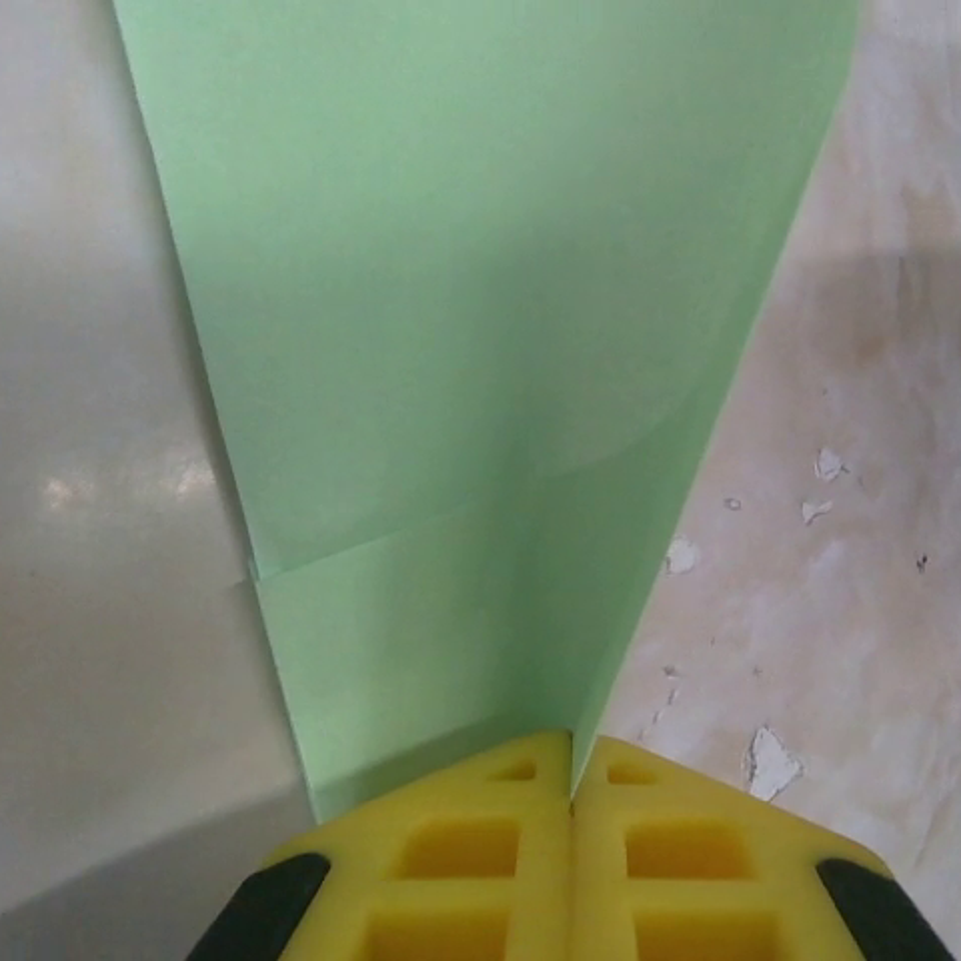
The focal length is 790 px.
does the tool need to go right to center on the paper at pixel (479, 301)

nope

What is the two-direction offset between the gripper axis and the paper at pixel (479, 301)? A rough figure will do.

1 cm to the left, then 5 cm up

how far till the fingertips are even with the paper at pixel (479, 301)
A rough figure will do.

3 cm

